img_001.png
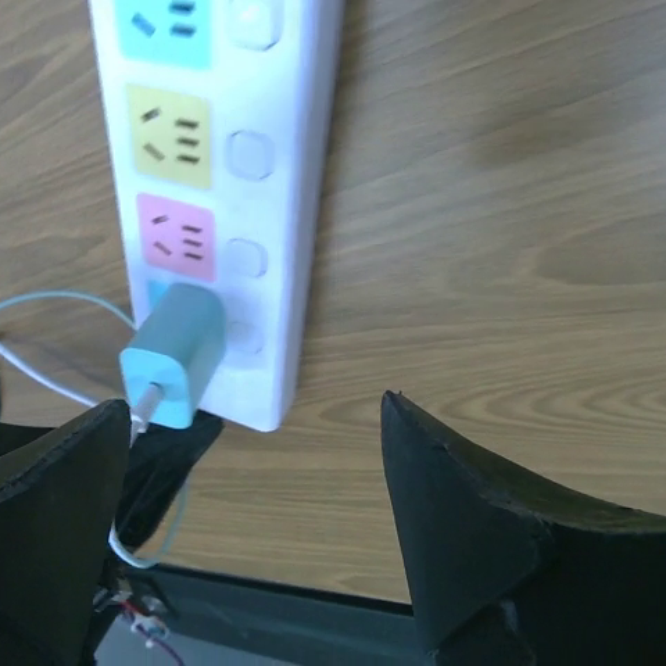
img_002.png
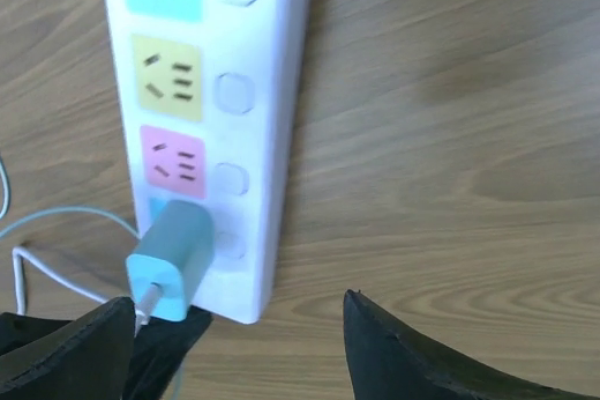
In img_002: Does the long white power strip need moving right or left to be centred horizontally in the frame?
right
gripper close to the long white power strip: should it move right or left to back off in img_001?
right
